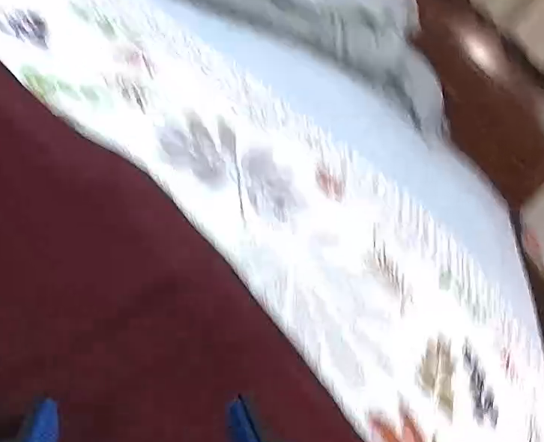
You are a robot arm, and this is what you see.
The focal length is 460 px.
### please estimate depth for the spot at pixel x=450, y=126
The depth is 184.8 centimeters.

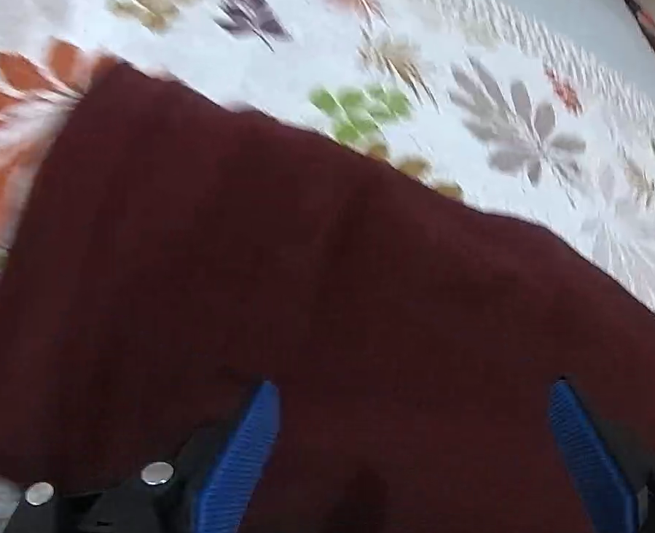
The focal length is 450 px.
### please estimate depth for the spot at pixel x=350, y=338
The depth is 19.1 centimeters.

